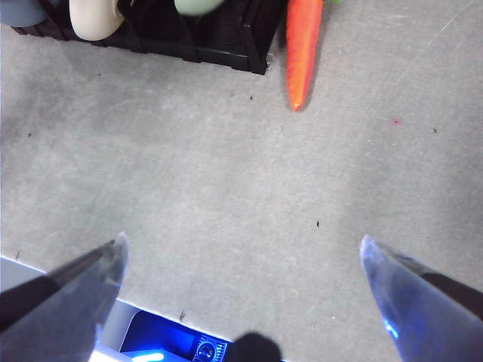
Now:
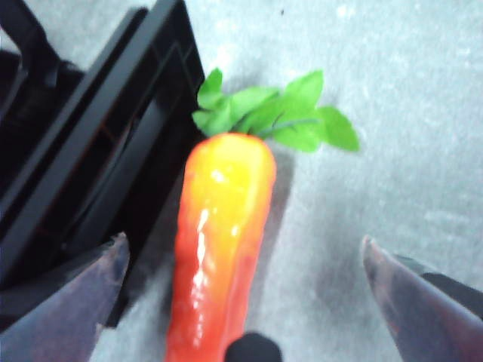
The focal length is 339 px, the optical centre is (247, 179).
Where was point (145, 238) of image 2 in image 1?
[269, 43]
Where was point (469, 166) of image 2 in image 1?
out of view
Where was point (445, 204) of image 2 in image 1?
[397, 13]
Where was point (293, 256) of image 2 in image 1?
[331, 41]
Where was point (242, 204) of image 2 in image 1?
[310, 12]
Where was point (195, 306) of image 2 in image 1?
[296, 49]
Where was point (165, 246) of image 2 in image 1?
[278, 46]
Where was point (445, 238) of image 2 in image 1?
[395, 25]
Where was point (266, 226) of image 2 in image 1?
[319, 32]
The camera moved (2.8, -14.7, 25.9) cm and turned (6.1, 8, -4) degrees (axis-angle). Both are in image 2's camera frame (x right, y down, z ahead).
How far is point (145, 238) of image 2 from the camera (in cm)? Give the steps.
Same point in image 1: (269, 43)
Lens distortion: small
With the camera's turn undone = (269, 43) rotated by (-6.1, -8, 4) degrees = (230, 84)
Parallax in y = 84 - 238 = -154 px
Pixels from centre = 84 - 179 = -95 px
Depth = (focal length · move down - pixels from centre · move ahead) / parallax = (339 · (-14.7) - (-95) · 25.9) / (-154) = (-4983.3 - (-2460.5)) / (-154) = -2522.8 / (-154) = 16.4 cm
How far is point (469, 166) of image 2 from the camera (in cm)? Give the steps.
Same point in image 1: out of view, so can't triangulate
Depth ≈ 17.3 cm
